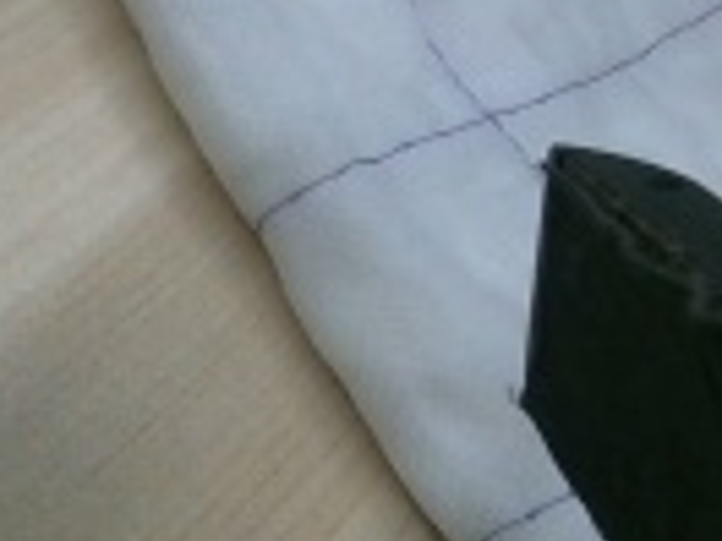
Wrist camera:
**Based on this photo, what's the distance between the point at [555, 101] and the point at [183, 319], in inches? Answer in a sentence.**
The 3D distance between the point at [555, 101] and the point at [183, 319] comes to 2.7 inches.

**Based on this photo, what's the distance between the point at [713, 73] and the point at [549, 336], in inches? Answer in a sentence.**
The 3D distance between the point at [713, 73] and the point at [549, 336] comes to 4.6 inches.

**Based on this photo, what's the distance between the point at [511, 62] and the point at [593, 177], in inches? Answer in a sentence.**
The 3D distance between the point at [511, 62] and the point at [593, 177] comes to 3.5 inches.

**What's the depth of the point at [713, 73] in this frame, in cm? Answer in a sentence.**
Along the camera's viewing axis, the point at [713, 73] is 20.0 centimetres out.

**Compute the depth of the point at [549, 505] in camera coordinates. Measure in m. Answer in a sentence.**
The camera sees the point at [549, 505] at a depth of 0.149 metres.

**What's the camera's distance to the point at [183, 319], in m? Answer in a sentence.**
The camera sees the point at [183, 319] at a depth of 0.145 metres.

